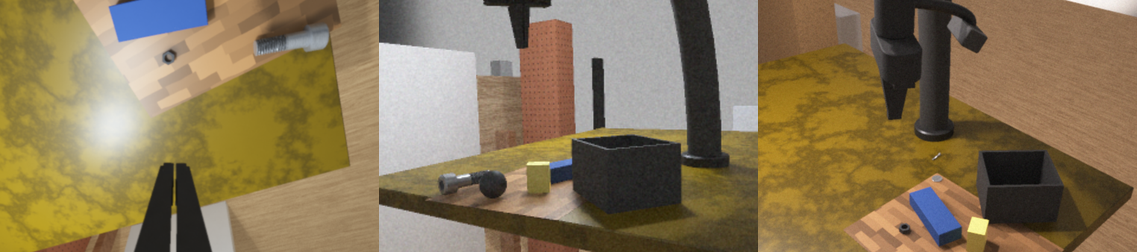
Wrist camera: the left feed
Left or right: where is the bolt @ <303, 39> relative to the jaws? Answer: Confirmed: right.
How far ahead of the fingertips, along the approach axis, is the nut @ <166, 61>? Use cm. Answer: I'd say 22cm.
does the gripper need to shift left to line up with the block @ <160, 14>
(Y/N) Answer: Y
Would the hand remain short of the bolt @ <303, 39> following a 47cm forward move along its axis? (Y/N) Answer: N
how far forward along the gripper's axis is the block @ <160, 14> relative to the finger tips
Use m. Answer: 0.20m more.
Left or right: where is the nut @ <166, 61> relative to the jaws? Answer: The answer is left.
